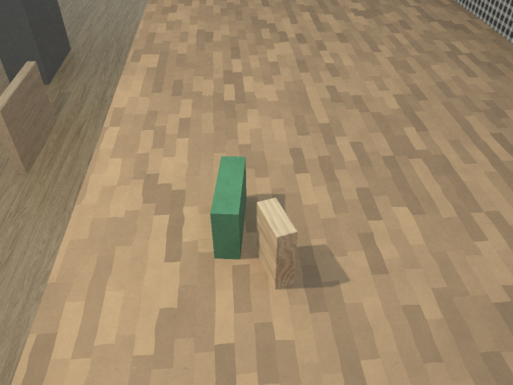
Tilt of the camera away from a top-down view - 50 degrees
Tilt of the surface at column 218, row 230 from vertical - 0 degrees
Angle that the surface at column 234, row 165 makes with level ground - 0 degrees
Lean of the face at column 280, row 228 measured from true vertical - 90 degrees
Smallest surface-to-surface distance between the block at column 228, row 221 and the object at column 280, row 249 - 1.9 centimetres
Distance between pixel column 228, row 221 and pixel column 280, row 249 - 7.1 centimetres
